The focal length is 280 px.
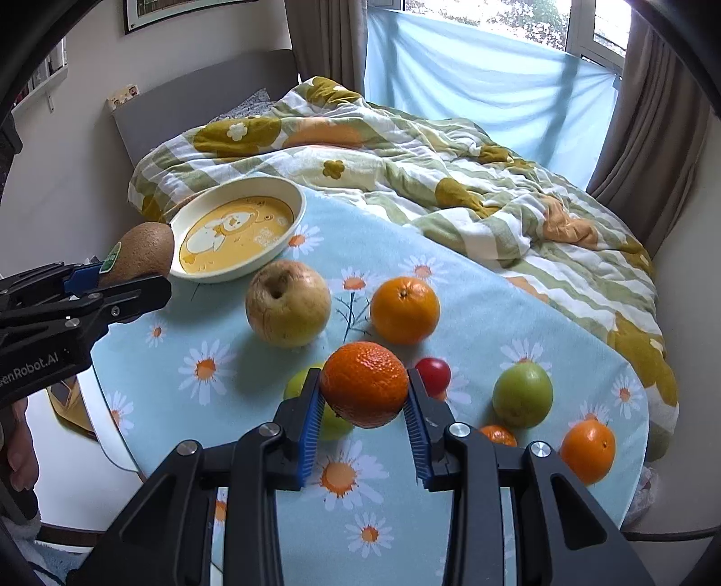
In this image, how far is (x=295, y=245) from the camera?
0.31 meters

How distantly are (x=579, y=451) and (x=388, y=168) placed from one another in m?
0.74

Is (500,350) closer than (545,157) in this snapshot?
Yes

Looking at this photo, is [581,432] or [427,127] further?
[427,127]

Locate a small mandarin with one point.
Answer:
(498, 435)

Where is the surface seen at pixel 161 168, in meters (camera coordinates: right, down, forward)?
(-0.728, -0.509, 0.719)

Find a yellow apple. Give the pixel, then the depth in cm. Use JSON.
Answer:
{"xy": [288, 303], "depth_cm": 19.5}

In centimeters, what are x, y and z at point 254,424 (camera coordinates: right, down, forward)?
(-8.6, 9.3, 19.8)

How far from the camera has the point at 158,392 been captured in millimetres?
206

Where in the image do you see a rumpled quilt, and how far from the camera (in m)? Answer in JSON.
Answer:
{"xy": [406, 158], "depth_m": 0.766}

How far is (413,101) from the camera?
3.876ft

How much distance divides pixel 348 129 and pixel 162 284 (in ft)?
2.84

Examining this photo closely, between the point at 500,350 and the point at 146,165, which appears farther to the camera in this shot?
the point at 146,165

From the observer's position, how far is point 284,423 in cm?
8.2

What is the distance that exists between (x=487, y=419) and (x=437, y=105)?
4.955 feet

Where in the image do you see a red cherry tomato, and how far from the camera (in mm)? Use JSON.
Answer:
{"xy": [433, 374], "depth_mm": 199}

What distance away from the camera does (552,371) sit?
0.717 feet

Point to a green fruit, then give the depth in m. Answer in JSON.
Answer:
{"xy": [523, 395], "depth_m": 0.169}

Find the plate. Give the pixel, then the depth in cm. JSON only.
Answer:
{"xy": [298, 212], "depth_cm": 31.4}

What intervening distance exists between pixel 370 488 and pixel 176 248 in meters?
0.35

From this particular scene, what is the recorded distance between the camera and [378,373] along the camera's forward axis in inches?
3.79

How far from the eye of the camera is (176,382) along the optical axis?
8.44 inches

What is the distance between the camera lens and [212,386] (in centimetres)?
21.5
